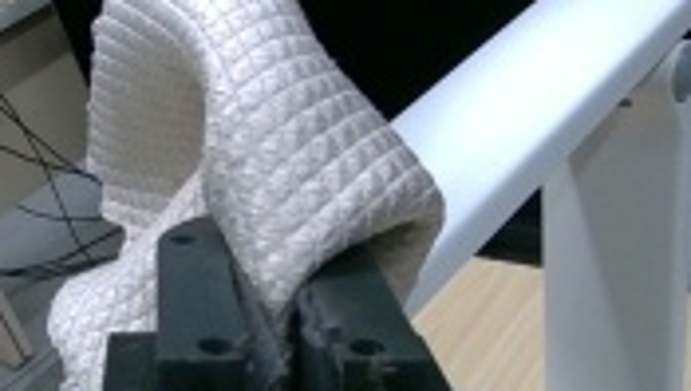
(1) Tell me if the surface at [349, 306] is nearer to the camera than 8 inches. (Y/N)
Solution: Y
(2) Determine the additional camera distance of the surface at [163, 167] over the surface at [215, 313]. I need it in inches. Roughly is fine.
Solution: 3 inches
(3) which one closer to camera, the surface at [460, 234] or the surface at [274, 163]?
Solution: The surface at [274, 163]
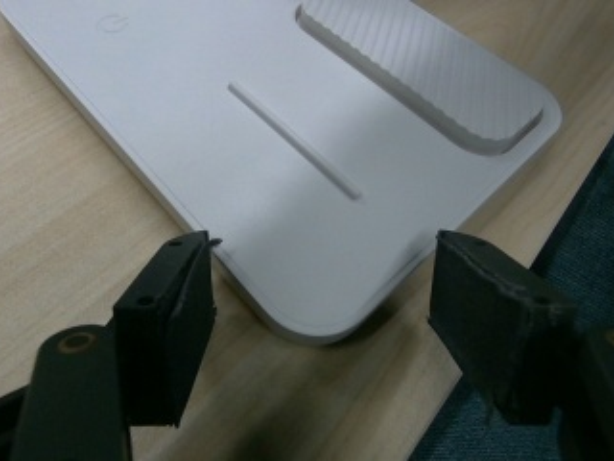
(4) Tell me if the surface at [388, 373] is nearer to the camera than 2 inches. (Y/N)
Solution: N
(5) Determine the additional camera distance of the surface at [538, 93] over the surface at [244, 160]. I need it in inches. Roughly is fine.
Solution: 1 inch
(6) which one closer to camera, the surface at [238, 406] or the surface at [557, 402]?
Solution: The surface at [557, 402]
